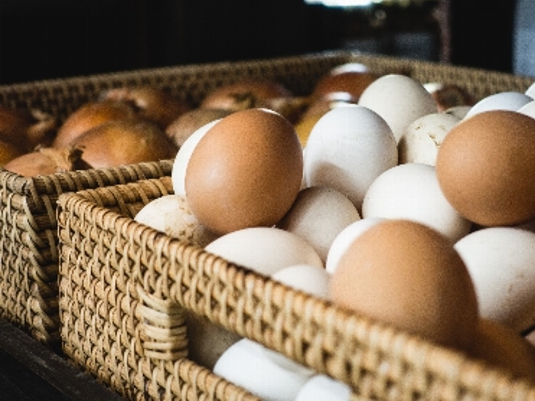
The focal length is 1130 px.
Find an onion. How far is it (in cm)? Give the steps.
Position in the image: (124, 143)
Opposite edges: (75, 144), (172, 142)
Span in the image = sqrt((172 - 75)**2 + (144 - 142)**2) = 97 px
Actual span ~ 5.5 cm
Distance from the camera = focal length * actual span / span in the image = 1130 * 5.5 / 97 = 64.1 cm
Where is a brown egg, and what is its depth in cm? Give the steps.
Position in the image: (408, 283)
Opposite edges: (346, 250), (476, 319)
Span in the image = sqrt((476 - 346)**2 + (319 - 250)**2) = 147 px
Actual span ~ 5.0 cm
Distance from the camera = focal length * actual span / span in the image = 1130 * 5.0 / 147 = 38.4 cm
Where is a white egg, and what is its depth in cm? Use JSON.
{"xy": [514, 274], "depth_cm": 44.7}
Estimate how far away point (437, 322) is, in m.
0.376
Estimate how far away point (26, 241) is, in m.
0.539
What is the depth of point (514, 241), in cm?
45.8
